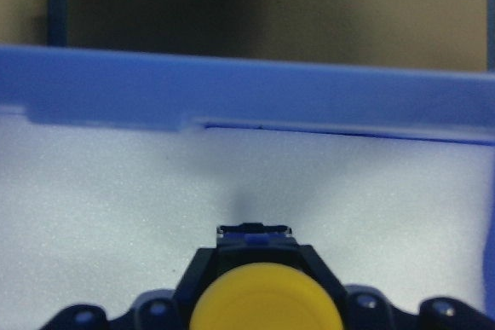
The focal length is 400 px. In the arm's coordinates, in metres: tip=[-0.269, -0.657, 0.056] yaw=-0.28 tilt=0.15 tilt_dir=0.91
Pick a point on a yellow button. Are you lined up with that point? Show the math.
Yellow button: pixel (257, 296)
Spot straight below the gripper: (253, 268)
Error right in the picture ≈ -0.005 m
Error up in the picture ≈ 0.010 m, after correcting for the viewing angle (in raw pixels, the point is below the landing spot)
Picture right, in the arm's axes = (cos(yaw), sin(yaw)) = (cos(-0.28), sin(-0.28)) = (0.961, -0.276)
Picture up, in the arm's axes = (-sin(yaw), cos(yaw)) = (0.276, 0.961)
Move = error right × picture right + error up × picture up = -0.005 × (0.961, -0.276) + 0.010 × (0.276, 0.961) = (-0.002, 0.011) m
Target = tip + move = (-0.269, -0.657) + (-0.002, 0.011) = (-0.271, -0.646) m
Length of the move = √((-0.002)² + 0.011²) = 0.011 m
Lined up (within 0.02 m)? 0.011 < 0.02, so yes
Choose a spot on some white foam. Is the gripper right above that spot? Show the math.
White foam: pixel (67, 215)
Spot straight below the gripper: (253, 268)
Error right in the picture ≈ -0.086 m
Error up in the picture ≈ 0.018 m
Picture right, in the arm's axes = (cos(yaw), sin(yaw)) = (cos(-0.28), sin(-0.28)) = (0.961, -0.276)
Picture up, in the arm's axes = (-sin(yaw), cos(yaw)) = (0.276, 0.961)
Move = error right × picture right + error up × picture up = -0.086 × (0.961, -0.276) + 0.018 × (0.276, 0.961) = (-0.078, 0.041) m
Target = tip + move = (-0.269, -0.657) + (-0.078, 0.041) = (-0.347, -0.616) m
Length of the move = √((-0.078)² + 0.041²) = 0.088 m
Lined up (within 0.02 m)? 0.088 ≥ 0.02, so no
